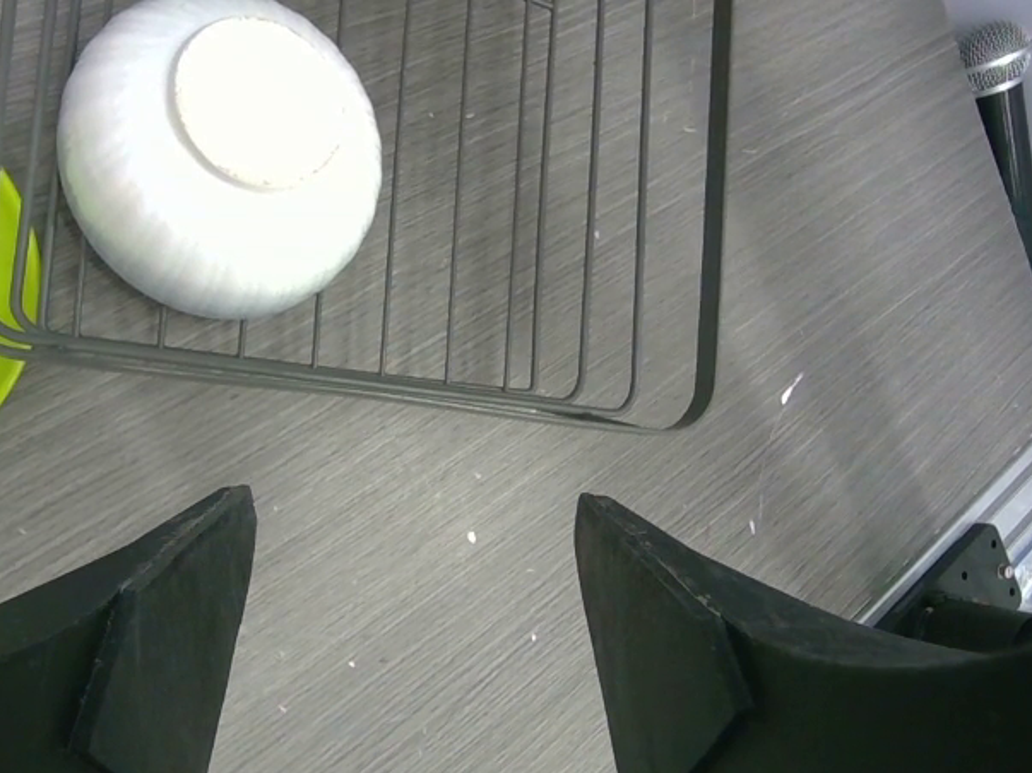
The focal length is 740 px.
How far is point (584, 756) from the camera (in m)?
0.378
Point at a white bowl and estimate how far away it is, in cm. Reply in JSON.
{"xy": [214, 127], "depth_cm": 22.0}
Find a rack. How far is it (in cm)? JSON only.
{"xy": [502, 308], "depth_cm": 36.8}
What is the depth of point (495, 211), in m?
0.369
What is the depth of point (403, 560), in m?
0.341
